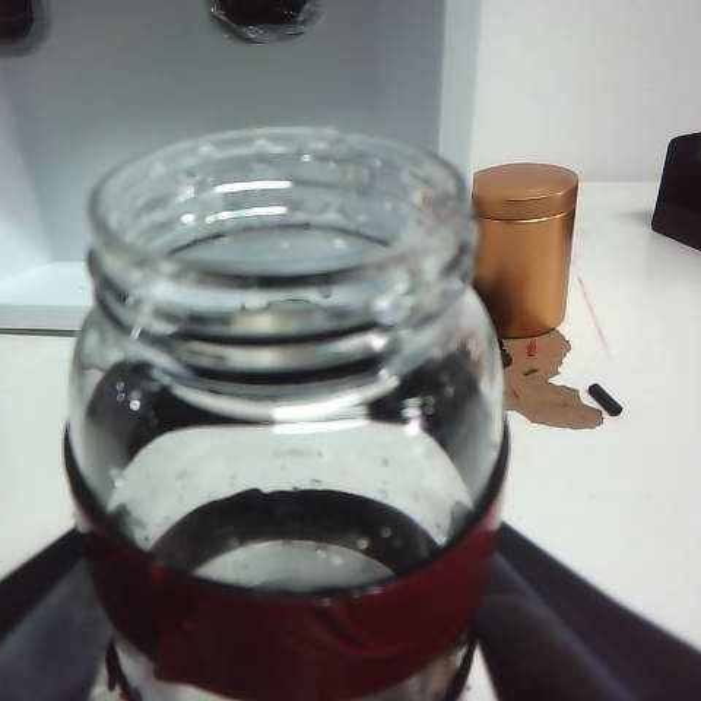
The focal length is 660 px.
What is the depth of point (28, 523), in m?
0.219
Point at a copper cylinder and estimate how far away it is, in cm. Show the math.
Pixel: (523, 200)
Edge pixels: (525, 164), (525, 335)
Size in pixels = 335 - 164 = 171 px
Real size ~ 7.5 cm
Depth = focal length * real size / size in pixels = 660 * 7.5 / 171 = 28.9 cm
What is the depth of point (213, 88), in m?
0.292
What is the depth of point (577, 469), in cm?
22.2
